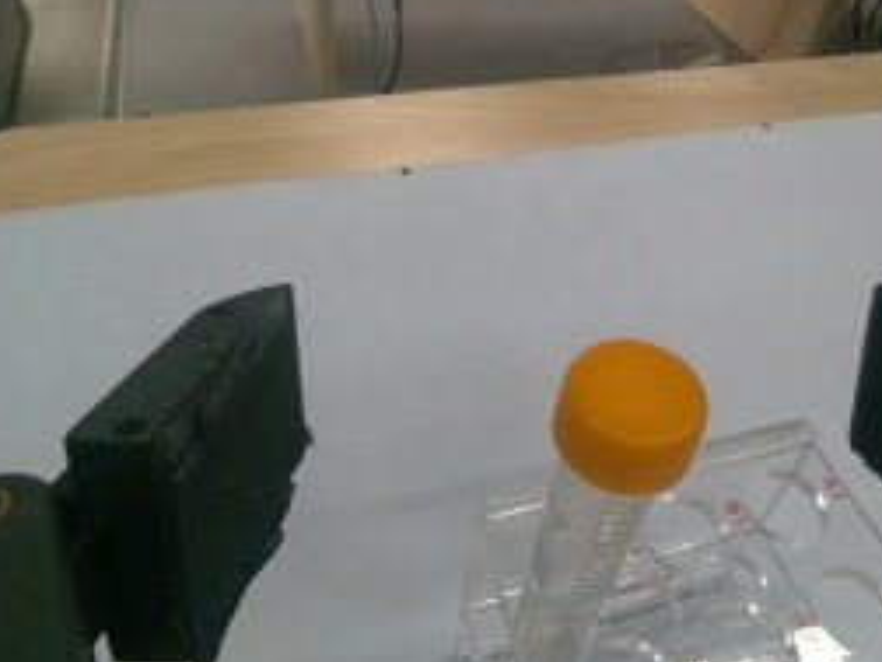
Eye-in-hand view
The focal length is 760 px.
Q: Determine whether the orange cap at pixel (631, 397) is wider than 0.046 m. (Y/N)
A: N
